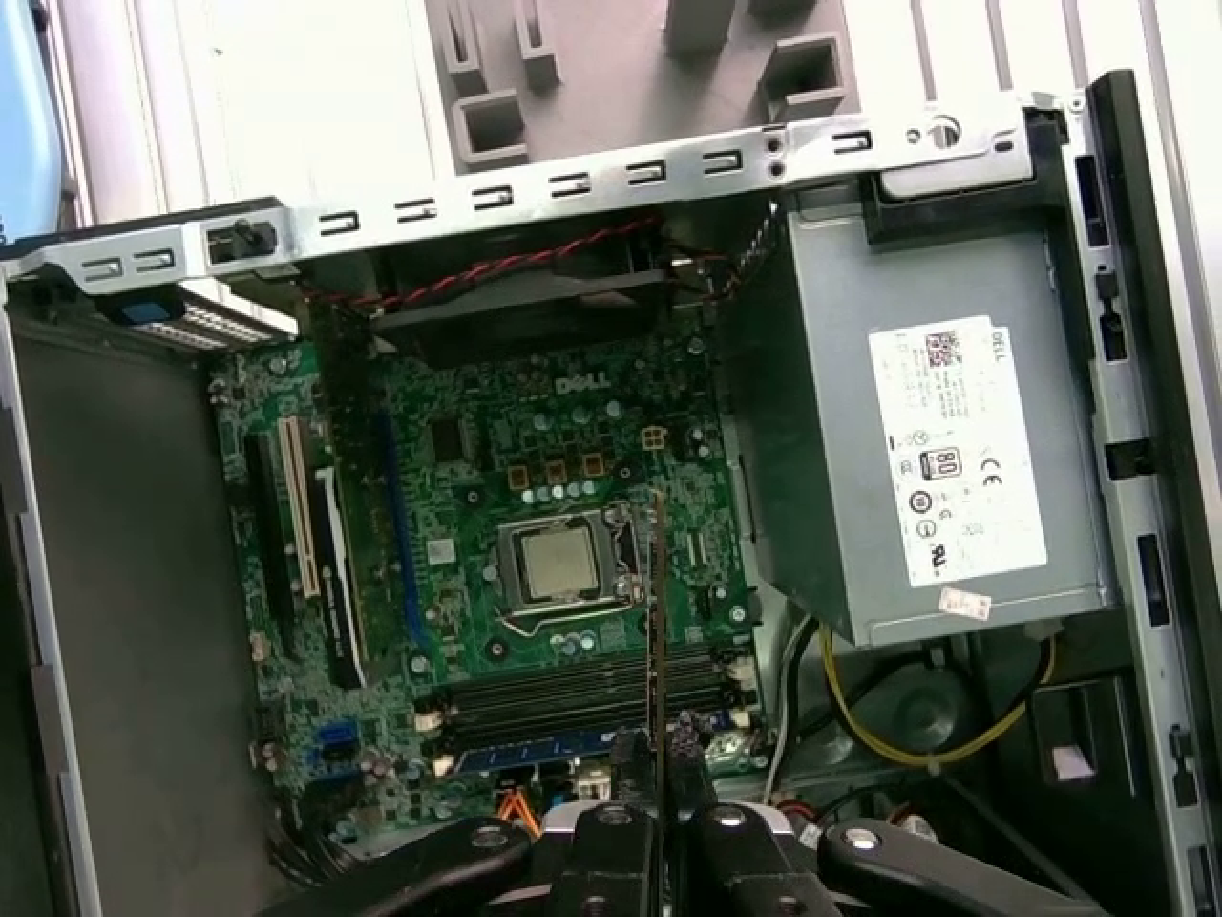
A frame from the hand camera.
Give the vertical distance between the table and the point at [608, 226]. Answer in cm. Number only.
15.6
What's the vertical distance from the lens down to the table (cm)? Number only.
37.8
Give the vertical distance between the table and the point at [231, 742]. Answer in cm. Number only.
3.5
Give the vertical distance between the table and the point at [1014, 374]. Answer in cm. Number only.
15.1
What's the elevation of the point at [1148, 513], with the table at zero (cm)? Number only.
16.0
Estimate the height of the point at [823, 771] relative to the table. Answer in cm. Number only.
0.0
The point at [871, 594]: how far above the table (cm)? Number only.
15.0
